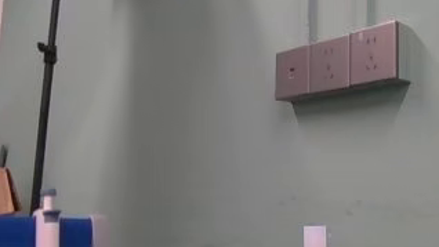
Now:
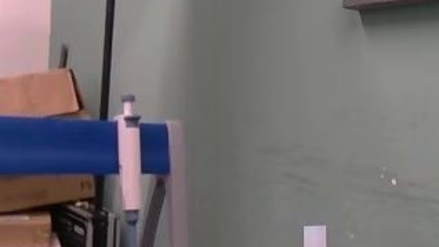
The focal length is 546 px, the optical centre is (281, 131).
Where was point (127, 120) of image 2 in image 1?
[46, 215]
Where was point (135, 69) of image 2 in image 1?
[74, 167]
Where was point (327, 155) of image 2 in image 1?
out of view
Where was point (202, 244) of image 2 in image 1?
out of view
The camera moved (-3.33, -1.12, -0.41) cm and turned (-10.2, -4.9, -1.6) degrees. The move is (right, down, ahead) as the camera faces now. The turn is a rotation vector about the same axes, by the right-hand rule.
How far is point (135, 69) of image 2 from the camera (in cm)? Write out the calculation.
Same point in image 1: (74, 167)
Lens distortion: small
Without the rotation = (74, 167) rotated by (10.2, 4.9, 1.6) degrees = (126, 65)
Disparity in x = 126 - 135 = -9 px, too small to triangulate
Estimated depth: about 174.7 cm
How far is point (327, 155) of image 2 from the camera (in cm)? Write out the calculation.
Same point in image 1: out of view, so can't triangulate
Estimated depth: about 103.3 cm
